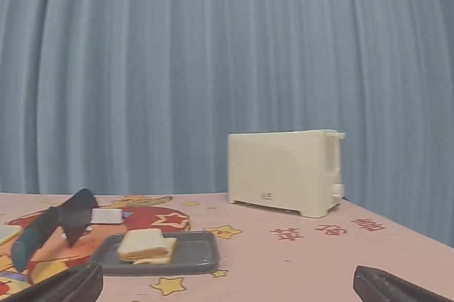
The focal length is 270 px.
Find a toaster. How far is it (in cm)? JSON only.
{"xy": [281, 168], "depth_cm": 50.3}
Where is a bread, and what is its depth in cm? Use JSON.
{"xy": [144, 245], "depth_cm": 29.3}
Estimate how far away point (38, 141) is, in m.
1.071
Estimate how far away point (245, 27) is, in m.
1.172
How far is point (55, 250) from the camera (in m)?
0.321
